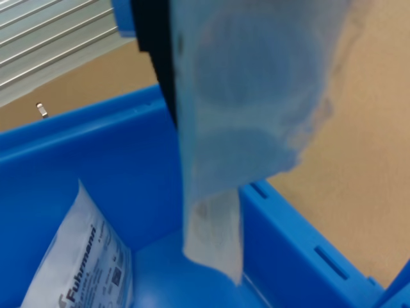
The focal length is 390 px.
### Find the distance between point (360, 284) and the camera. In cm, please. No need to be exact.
The range from the camera to point (360, 284) is 19 cm.

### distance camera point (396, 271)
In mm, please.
The distance from the camera to point (396, 271) is 252 mm.

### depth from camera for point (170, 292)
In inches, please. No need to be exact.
From where the picture was taken, point (170, 292) is about 10 in away.

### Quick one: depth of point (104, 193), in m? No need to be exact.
Looking through the camera, point (104, 193) is about 0.21 m away.

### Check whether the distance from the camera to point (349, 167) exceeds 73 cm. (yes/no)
No

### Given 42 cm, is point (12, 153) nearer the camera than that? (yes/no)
Yes

